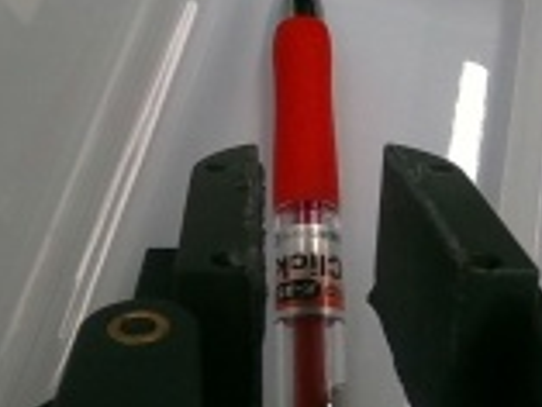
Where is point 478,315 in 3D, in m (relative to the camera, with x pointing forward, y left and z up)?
(0.073, -0.020, -0.011)

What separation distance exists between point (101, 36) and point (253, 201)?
66 mm

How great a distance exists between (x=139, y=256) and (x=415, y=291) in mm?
65

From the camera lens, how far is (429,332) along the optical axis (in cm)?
7.9

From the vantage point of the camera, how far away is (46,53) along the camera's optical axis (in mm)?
119

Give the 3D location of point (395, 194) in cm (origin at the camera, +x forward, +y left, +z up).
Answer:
(9.1, -1.5, 0.1)

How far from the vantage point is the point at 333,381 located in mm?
119

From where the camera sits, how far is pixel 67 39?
0.125m

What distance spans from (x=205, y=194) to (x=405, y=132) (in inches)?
2.83

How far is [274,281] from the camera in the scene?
0.129 m

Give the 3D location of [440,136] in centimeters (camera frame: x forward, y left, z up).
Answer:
(15.0, -3.4, 1.4)

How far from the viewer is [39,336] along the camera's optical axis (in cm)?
12.9

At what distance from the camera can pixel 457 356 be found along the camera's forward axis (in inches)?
2.93

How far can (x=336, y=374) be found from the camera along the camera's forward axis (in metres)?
0.120

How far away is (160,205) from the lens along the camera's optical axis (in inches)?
5.50

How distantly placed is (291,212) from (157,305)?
0.060 meters

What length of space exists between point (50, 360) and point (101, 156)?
0.039m

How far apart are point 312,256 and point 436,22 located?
0.066m
